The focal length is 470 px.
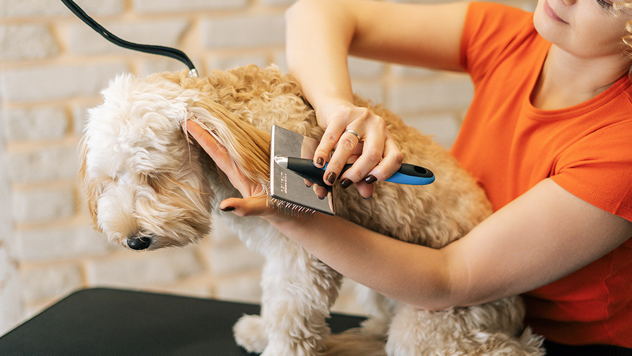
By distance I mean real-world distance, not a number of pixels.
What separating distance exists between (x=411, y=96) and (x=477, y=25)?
53 cm

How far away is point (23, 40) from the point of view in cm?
113

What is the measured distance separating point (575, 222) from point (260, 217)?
43cm

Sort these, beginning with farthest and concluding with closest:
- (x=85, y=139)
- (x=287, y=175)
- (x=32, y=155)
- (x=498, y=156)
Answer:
(x=32, y=155)
(x=498, y=156)
(x=85, y=139)
(x=287, y=175)

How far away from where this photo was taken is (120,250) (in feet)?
4.42

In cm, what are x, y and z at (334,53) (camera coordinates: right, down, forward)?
(3, -20, 75)

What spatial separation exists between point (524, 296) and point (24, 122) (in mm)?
1216

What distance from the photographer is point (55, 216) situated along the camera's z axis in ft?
4.14

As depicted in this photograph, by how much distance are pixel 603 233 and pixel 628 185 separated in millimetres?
72

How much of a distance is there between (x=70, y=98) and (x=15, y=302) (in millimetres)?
620

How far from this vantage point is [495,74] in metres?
0.84

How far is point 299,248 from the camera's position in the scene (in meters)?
0.68

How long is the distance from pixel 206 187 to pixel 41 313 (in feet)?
2.10

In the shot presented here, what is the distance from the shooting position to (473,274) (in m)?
0.66

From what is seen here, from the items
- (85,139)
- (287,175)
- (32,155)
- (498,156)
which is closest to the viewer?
(287,175)

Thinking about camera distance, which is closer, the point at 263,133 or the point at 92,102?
the point at 263,133

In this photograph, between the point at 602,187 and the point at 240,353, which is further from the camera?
the point at 240,353

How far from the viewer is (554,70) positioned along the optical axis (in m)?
0.76

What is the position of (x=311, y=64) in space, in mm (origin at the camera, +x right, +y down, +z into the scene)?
(-7, -175, 724)

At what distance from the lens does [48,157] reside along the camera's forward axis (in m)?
1.22

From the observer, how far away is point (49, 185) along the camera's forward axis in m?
1.24

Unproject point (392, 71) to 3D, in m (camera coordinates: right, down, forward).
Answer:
(0.22, -0.31, 1.36)

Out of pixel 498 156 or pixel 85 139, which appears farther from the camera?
pixel 498 156
